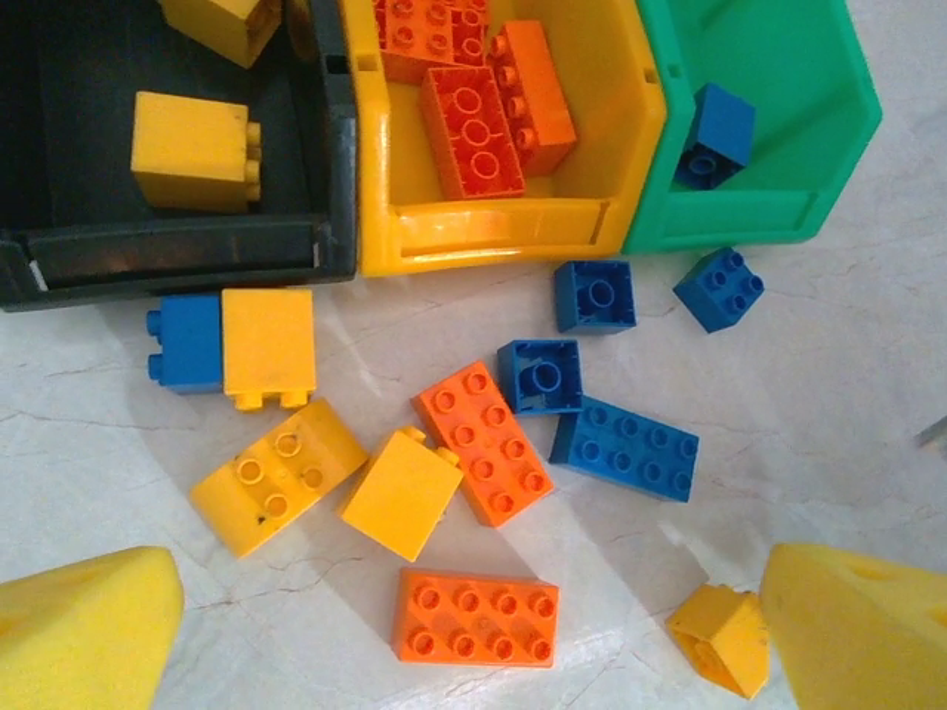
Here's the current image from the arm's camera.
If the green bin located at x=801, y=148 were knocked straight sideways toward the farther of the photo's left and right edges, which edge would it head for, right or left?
Left
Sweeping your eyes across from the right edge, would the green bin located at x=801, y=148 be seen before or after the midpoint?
Before
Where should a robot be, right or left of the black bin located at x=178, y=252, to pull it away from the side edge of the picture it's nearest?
Right
